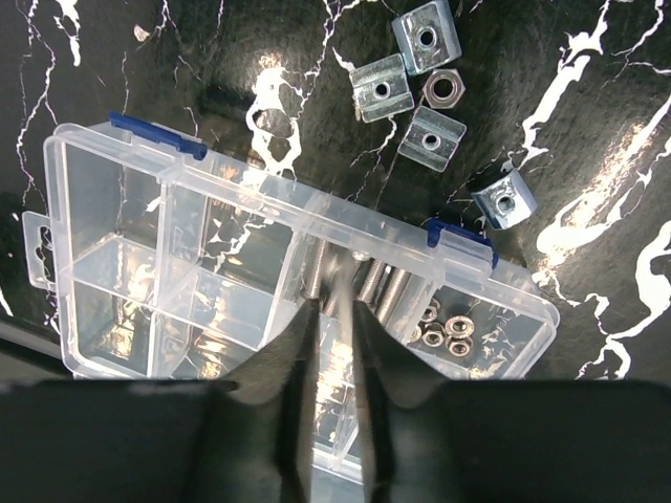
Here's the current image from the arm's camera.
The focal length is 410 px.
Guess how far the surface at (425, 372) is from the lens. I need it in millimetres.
I'd estimate 83 mm.

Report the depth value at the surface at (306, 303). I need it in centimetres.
The surface at (306, 303) sits about 14.1 cm away.

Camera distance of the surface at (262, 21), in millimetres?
150 mm or so.

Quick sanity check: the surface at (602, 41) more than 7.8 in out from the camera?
no

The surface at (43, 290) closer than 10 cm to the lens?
no

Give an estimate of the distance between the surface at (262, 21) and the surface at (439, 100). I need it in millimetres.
71 mm

